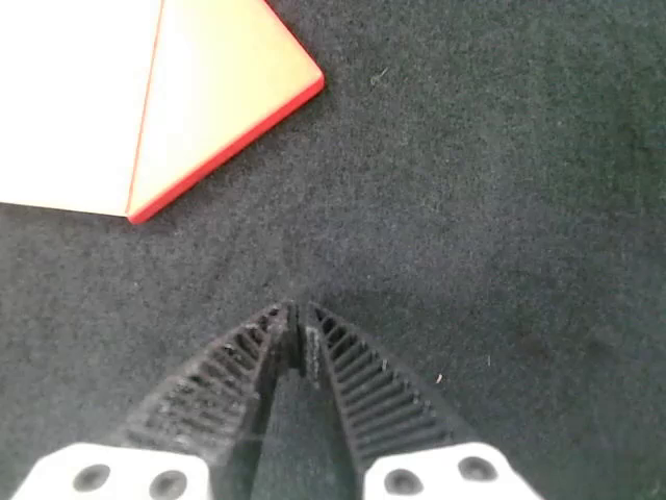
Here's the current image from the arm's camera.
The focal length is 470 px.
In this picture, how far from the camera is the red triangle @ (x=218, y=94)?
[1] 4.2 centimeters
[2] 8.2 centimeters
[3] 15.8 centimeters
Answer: [3] 15.8 centimeters
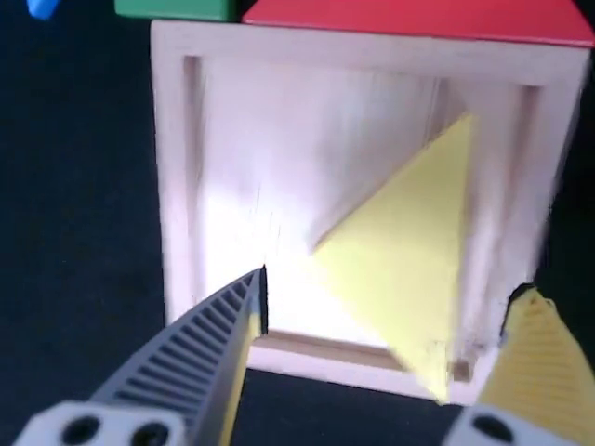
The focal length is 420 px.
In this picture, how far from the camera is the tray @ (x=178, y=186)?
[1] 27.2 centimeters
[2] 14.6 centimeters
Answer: [2] 14.6 centimeters
